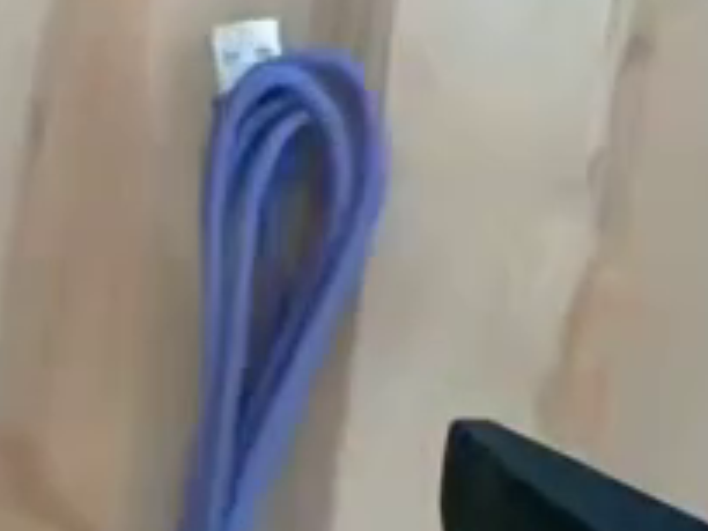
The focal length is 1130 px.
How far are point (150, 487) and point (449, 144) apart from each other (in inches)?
3.32

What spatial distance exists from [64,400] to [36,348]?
11 mm

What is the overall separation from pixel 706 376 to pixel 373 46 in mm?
81

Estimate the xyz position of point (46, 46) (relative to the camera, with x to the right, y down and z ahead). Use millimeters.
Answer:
(-58, -41, 206)

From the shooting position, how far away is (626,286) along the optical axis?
0.208 meters

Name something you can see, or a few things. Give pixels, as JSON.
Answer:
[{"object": "looped purple cable", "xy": [227, 376]}]

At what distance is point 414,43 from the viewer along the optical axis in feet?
0.673

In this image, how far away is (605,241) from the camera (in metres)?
0.208

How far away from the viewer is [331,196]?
198 mm

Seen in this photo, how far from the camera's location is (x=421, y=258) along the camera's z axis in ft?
0.683

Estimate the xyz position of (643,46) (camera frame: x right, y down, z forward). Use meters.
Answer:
(0.047, -0.037, 0.205)

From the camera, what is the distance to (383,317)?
20.9cm

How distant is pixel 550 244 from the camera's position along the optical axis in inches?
8.19

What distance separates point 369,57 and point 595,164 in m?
0.043

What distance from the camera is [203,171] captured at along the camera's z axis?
0.675 feet
